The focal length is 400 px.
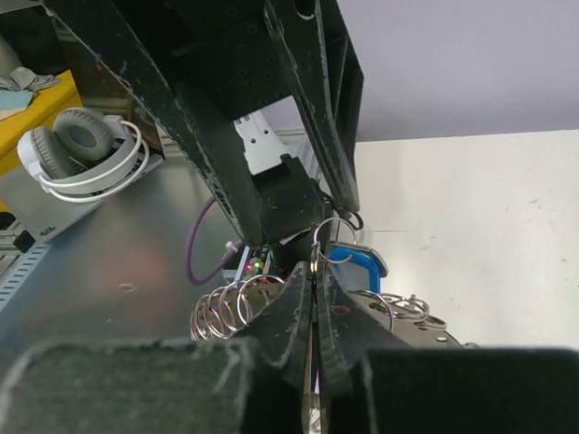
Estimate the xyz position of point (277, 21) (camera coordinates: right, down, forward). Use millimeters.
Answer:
(-4, -70, 145)

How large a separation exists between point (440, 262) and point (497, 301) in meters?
0.077

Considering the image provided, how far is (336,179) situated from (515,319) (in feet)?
1.110

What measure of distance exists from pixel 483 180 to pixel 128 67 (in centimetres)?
51.6

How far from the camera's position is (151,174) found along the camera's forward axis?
755mm

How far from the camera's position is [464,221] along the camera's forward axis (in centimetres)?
50.6

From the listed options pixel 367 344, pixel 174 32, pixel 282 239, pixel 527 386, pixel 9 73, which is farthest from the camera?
pixel 9 73

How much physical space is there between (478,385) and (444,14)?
0.661 meters

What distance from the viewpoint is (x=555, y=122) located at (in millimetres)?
647

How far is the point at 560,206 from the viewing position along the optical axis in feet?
1.594

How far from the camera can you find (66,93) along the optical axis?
7.793 feet

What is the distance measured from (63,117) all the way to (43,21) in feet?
6.936

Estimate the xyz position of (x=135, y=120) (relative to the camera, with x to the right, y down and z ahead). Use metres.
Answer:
(-0.287, -0.180, 0.780)

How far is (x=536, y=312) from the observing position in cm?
39.7

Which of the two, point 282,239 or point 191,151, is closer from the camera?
point 191,151

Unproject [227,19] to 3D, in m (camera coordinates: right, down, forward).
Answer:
(-0.025, -0.082, 0.170)

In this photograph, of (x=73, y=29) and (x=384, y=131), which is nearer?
(x=73, y=29)

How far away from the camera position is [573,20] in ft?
1.769

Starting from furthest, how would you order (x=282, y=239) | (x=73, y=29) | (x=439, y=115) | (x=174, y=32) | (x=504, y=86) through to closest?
(x=439, y=115) → (x=504, y=86) → (x=282, y=239) → (x=174, y=32) → (x=73, y=29)

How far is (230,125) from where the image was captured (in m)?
0.208

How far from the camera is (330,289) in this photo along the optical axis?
11.1cm

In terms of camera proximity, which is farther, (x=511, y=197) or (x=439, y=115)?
(x=439, y=115)

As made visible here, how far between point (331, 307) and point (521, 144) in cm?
61.4
